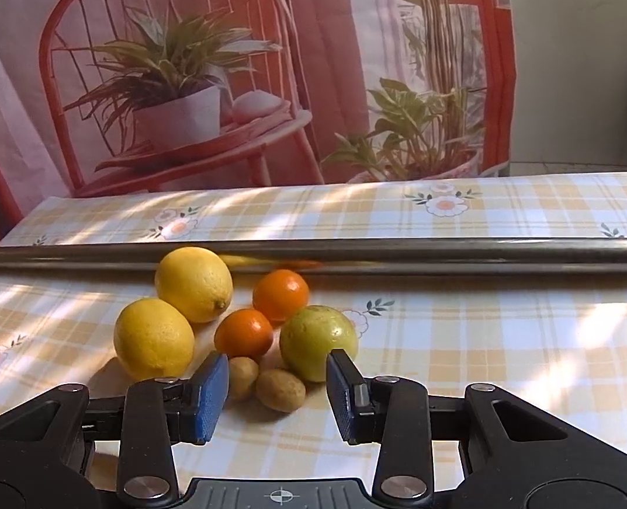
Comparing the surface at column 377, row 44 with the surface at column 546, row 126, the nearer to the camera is the surface at column 377, row 44.
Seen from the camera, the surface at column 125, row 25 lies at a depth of 54.3 cm.
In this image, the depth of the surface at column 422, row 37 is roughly 73.5 cm.
